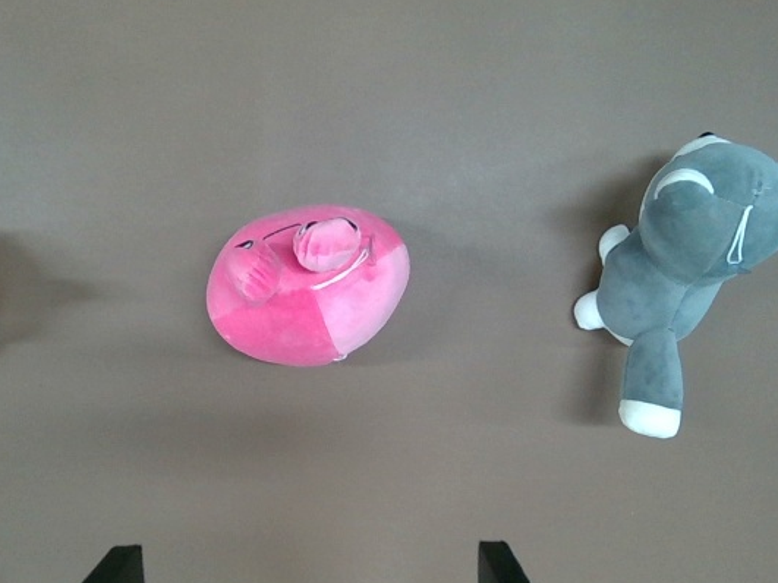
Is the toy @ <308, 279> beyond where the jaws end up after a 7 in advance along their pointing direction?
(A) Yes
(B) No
A
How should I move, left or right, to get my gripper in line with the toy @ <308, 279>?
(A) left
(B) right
A
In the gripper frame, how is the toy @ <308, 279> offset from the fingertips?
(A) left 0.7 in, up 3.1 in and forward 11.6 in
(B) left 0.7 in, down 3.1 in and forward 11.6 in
A
